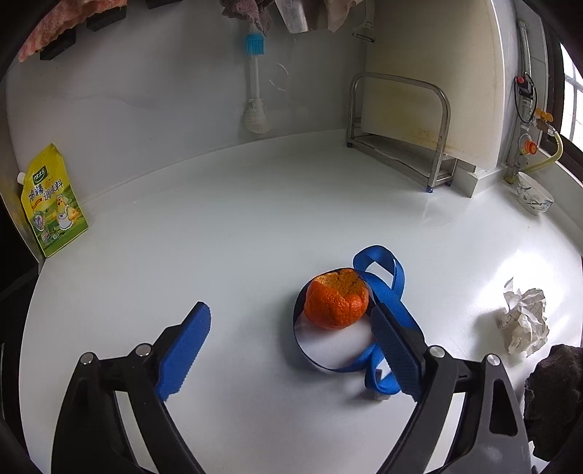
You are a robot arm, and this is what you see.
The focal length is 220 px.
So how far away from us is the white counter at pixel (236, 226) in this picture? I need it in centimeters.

Looks like 24.7 cm.

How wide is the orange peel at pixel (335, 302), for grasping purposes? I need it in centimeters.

Best guess: 4.6 cm.

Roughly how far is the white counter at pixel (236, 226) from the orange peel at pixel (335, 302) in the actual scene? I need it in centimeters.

Roughly 15.5 cm.

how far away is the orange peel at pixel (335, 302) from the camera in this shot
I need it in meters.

The camera is 0.133 m from the orange peel at pixel (335, 302).

